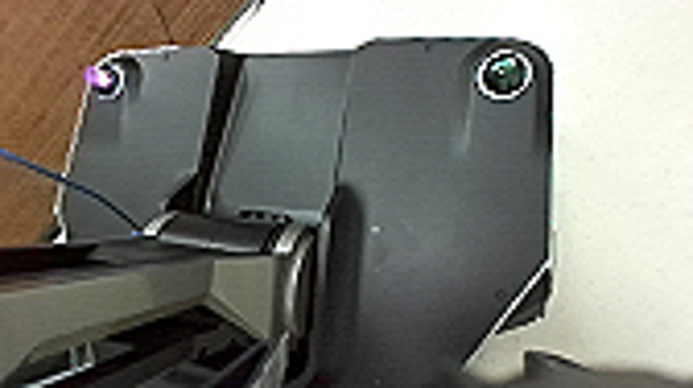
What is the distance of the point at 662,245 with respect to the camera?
0.596 meters

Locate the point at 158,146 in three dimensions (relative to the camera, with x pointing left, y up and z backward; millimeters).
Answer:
(255, 65, -508)

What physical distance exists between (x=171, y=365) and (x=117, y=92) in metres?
0.448

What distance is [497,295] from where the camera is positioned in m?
0.360

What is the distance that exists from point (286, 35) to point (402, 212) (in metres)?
0.522

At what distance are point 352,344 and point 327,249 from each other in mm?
100

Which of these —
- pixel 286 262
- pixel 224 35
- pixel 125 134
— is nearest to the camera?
pixel 286 262

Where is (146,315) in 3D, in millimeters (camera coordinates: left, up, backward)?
(117, -72, -219)

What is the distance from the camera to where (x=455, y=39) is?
403 mm

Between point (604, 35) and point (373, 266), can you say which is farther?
point (604, 35)

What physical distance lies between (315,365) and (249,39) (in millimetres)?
660

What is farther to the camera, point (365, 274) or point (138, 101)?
point (138, 101)

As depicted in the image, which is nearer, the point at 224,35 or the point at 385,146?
the point at 385,146

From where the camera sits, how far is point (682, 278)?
58.8 cm

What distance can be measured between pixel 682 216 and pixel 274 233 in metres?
0.647

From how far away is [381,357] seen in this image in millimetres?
372

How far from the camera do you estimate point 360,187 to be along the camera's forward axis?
41.6cm

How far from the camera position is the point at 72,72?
83.9cm

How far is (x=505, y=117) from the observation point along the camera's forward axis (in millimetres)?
393

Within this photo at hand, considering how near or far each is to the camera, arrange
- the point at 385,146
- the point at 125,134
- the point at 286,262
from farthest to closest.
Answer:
the point at 125,134 > the point at 385,146 > the point at 286,262

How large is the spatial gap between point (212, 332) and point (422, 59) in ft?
1.170

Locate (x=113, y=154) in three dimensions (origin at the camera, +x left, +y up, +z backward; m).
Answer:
(0.327, 0.055, -0.524)

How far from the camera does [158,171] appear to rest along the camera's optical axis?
1.632 feet
